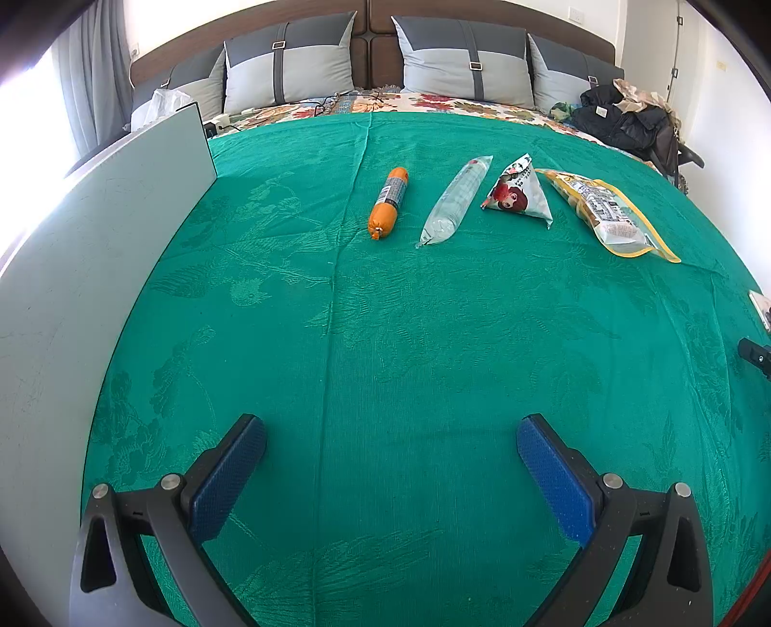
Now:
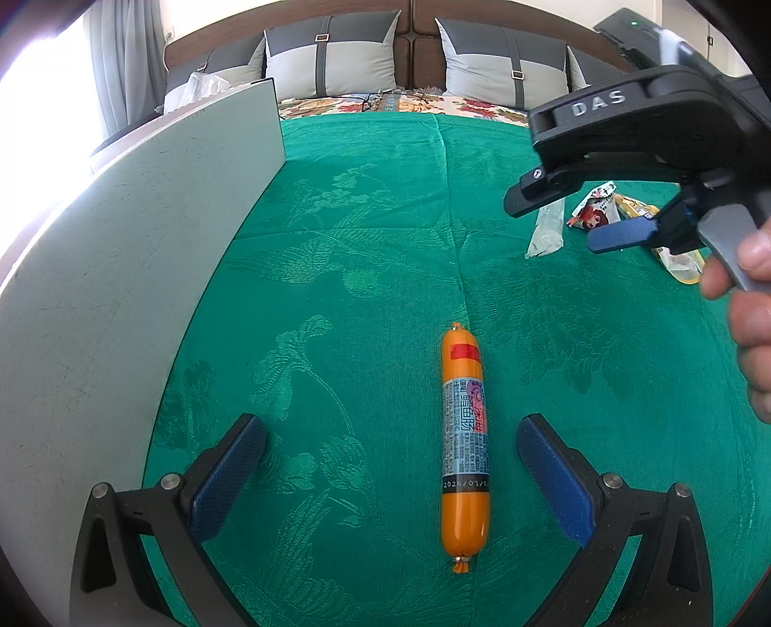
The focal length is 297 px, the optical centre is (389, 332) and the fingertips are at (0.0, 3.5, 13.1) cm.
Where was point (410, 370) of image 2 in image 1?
[270, 371]
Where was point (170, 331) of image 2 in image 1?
[101, 347]
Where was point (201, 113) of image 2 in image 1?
[117, 155]
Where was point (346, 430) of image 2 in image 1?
[211, 425]
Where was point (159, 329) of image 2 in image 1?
[92, 346]
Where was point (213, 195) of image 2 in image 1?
[134, 224]
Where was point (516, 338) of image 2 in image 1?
[381, 333]
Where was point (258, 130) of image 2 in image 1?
[180, 158]
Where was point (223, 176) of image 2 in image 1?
[145, 206]
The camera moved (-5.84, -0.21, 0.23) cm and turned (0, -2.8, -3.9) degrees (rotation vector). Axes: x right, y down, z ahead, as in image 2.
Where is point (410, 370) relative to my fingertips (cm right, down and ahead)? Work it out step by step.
In image 1: (270, 371)
Lens distortion: small
Without the rotation = (270, 371) rotated by (0, 2.8, 3.9) degrees = (284, 363)
Shift in x = 284 - 410 = -126 px
Pixels from centre = 284 - 389 = -105 px
Depth = (focal length * move right - pixels from centre * move ahead) / shift = (297 * (-5.84) - (-105) * 0.23) / (-126) = (-1734.48 - (-24.15)) / (-126) = -1710.33 / (-126) = 13.6 cm
Right of the camera = (x - centre x) * depth / focal length = (410 - 389) * 13.6 / 297 = 1.0 cm
Down from the camera = (y - centre y) * depth / focal length = (370 - 332) * 13.6 / 297 = 1.7 cm
Offset = (right, down, depth) - fingertips = (1.0, 1.7, 13.6) - (0.0, 3.5, 13.1) = (1.0, -1.8, 0.5) cm
Would the fingertips close on that exact spot? maybe
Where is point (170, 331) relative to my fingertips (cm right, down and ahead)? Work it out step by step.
In image 1: (101, 347)
Lens distortion: too large to triangulate
Depth by eye ≈ 12.4 cm
Right of the camera ≈ -11.4 cm
Down from the camera ≈ -0.1 cm
Offset = (right, down, depth) - fingertips = (-11.4, -0.1, 12.4) - (0.0, 3.5, 13.1) = (-11.4, -3.6, -0.7) cm
Would the fingertips close on that exact spot? no
